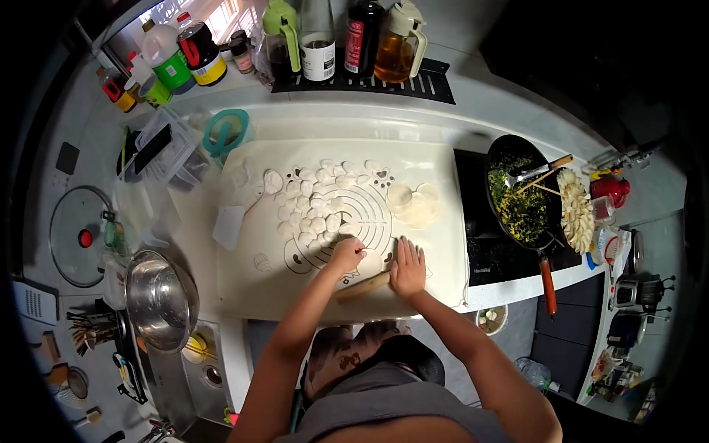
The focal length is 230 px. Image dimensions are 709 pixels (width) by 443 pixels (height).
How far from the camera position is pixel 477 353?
310 mm

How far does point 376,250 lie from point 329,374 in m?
0.333

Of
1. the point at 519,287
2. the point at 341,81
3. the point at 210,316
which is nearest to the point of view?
the point at 341,81

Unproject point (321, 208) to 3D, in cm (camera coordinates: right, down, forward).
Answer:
(-8.4, -3.8, 57.8)

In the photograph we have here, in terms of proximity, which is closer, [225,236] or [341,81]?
[341,81]

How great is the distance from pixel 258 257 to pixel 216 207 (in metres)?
0.189

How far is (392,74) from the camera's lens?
41.4 centimetres

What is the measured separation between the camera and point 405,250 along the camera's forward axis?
570mm

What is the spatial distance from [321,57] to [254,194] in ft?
1.310

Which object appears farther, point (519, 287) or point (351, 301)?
point (519, 287)

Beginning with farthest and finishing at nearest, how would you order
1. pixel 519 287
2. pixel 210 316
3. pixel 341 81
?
pixel 519 287
pixel 210 316
pixel 341 81

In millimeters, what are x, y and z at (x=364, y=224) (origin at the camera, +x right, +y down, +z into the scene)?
(26, 4, 600)

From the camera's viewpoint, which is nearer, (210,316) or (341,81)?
(341,81)

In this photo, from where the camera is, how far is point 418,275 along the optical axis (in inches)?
21.02

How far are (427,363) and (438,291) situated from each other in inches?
8.58

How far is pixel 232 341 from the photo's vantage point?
0.508 metres

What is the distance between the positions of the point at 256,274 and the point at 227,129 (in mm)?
411

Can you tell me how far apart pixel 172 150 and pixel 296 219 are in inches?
17.05

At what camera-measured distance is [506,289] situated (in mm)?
605

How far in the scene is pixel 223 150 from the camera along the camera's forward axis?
52.4 centimetres

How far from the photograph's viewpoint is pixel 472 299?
583 millimetres

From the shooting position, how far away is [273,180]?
1.839 feet

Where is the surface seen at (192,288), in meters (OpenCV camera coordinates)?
(-0.434, 0.174, 0.477)
